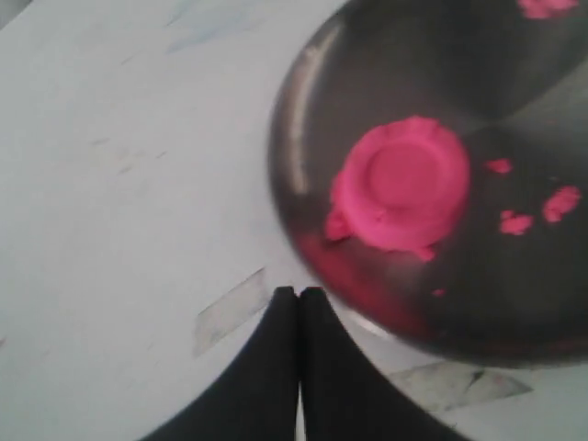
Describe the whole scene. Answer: A dark, round dish sits on a whitish surface with greyish patches. In it are a bright pink disc with a raised rim and several smaller pink pieces. A dark, pointed shape, likely part of the gripper, reaches up from the bottom edge.
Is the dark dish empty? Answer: No, it has pink pieces in it.
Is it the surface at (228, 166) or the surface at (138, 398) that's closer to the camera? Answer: It looks like the surface at (138, 398) is nearer.
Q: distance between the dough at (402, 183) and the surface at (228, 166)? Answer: Somewhere around 5.1 inches.
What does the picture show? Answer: A dark round plate or pan holding a bright pink, dough-like disc and some small pink bits, on a white surface.
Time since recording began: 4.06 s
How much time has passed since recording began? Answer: 4.06 s
